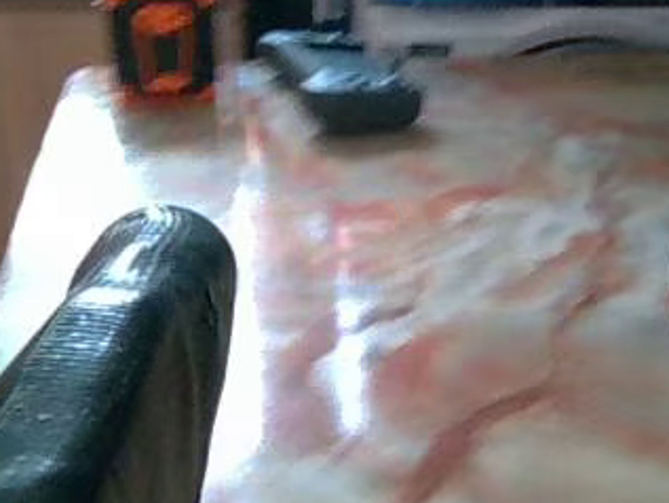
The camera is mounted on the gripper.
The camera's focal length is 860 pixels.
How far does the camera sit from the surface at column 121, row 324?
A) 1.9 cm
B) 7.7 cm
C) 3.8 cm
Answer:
B
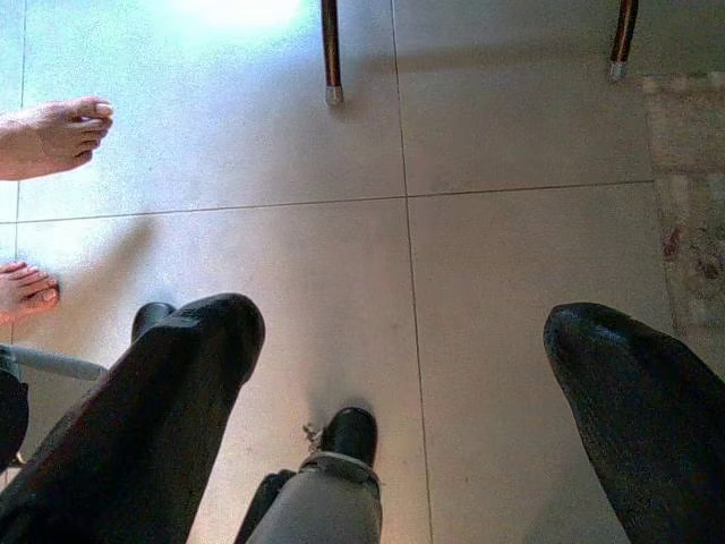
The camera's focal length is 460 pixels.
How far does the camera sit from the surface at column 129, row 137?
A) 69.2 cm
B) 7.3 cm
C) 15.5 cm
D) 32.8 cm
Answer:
A
